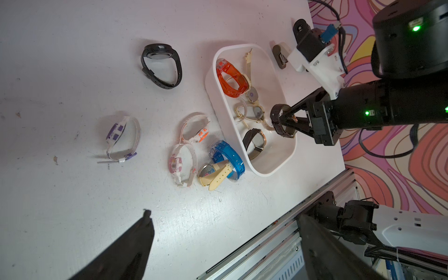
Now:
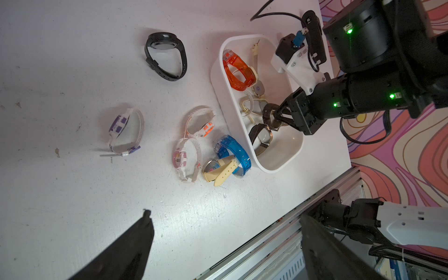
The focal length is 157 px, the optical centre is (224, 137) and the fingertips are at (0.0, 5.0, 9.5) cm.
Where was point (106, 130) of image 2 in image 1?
[104, 138]
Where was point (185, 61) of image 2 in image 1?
[180, 70]
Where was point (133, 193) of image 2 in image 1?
[129, 199]
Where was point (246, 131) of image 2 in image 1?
[239, 136]
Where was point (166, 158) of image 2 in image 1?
[161, 164]
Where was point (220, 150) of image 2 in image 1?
[214, 155]
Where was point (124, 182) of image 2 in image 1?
[121, 188]
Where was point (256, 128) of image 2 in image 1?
[250, 133]
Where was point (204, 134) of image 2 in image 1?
[199, 140]
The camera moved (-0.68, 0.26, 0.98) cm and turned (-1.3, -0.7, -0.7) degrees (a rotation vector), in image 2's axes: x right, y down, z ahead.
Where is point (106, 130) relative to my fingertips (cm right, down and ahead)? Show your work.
In image 1: (104, 138)
Lens distortion: small
Corrected for the turn = (104, 138) rotated by (1.3, 0.7, 0.7) degrees = (107, 133)
Shift in y = 133 - 130 = 3 px, too small to triangulate
Estimated depth ≈ 22.2 cm
Right of the camera = (x - centre x) × depth / focal length = (106 - 224) × 22.2 / 157 = -16.7 cm
Down from the camera = (y - centre y) × depth / focal length = (130 - 137) × 22.2 / 157 = -1.0 cm
Offset = (right, down, depth) - fingertips = (-16.7, -1.0, 22.2) - (0.0, 5.0, 9.5) = (-16.7, -6.0, 12.7) cm
Between the fingers? no
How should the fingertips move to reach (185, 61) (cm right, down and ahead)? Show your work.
In image 1: (180, 70)
Lens distortion: small
Corrected for the turn = (180, 70) rotated by (1.3, 0.7, 0.7) degrees = (182, 65)
Shift in y = 65 - 61 = 4 px, too small to triangulate
Estimated depth ≈ 27.2 cm
Right of the camera ≈ -6.7 cm
Down from the camera ≈ -12.5 cm
Offset = (right, down, depth) - fingertips = (-6.7, -12.5, 27.2) - (0.0, 5.0, 9.5) = (-6.7, -17.5, 17.7) cm
Between the fingers? no
